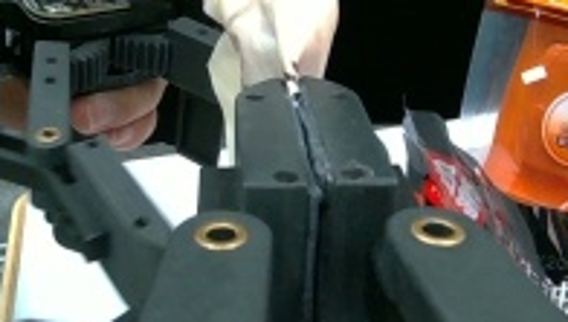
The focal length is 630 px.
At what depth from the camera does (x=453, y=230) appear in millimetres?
75

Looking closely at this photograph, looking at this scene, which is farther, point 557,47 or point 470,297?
point 557,47

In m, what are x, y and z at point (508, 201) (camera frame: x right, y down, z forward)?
(0.075, 0.013, 0.220)

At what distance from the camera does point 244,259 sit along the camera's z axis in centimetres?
6.6

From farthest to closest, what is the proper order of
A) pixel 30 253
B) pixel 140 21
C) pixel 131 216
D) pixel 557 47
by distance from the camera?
1. pixel 30 253
2. pixel 557 47
3. pixel 140 21
4. pixel 131 216

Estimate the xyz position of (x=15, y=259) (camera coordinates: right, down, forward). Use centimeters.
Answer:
(-16.8, 6.1, 39.0)

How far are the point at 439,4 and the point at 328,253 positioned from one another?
1.280 metres

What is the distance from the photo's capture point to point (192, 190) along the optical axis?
0.441 m

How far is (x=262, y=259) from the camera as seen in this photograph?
0.216 feet

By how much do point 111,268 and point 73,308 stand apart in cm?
24.7

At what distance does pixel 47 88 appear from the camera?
0.159 meters

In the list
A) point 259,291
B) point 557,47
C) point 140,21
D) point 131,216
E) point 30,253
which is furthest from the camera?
point 30,253

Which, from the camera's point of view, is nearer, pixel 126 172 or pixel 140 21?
pixel 126 172

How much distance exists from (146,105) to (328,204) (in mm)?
151

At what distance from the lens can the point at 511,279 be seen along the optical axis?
0.066 m

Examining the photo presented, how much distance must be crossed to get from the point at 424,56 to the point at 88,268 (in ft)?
3.574

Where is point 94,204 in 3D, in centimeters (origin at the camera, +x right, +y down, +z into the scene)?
(-4.1, 0.9, 13.4)

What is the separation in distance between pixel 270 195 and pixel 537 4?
0.814ft

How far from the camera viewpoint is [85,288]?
1.216ft

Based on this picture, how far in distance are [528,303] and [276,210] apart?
29mm

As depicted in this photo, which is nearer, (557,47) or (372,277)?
(372,277)

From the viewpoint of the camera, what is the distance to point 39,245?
398mm

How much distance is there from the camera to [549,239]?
21.4cm
